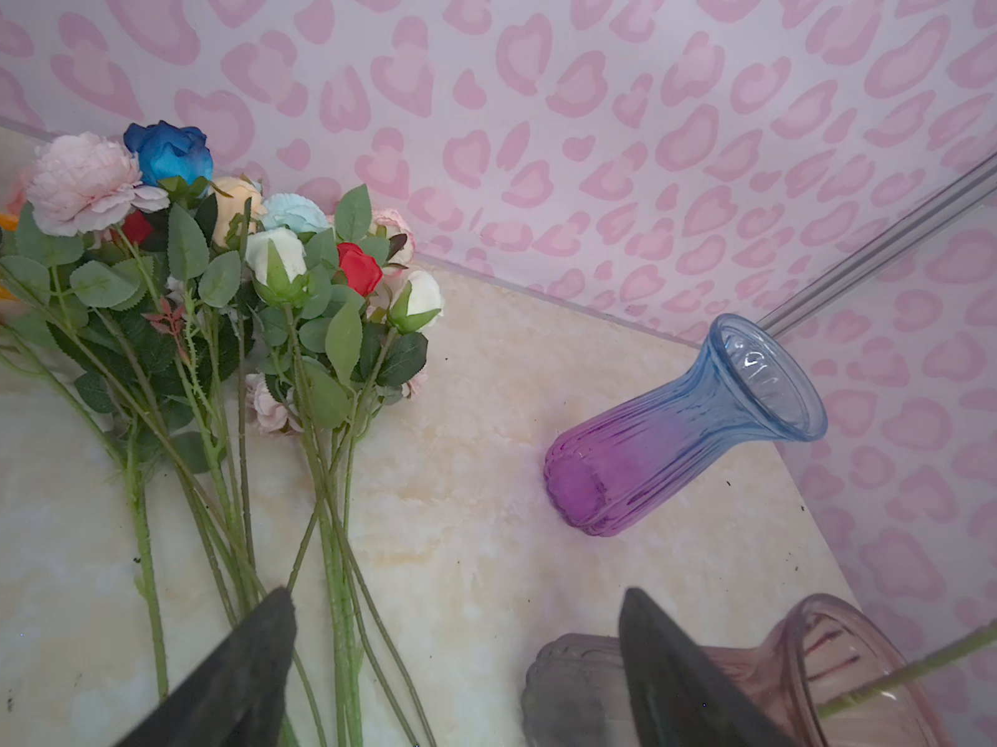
the pink peony at (x=85, y=190) less than 30 inches from the end effector fingertips yep
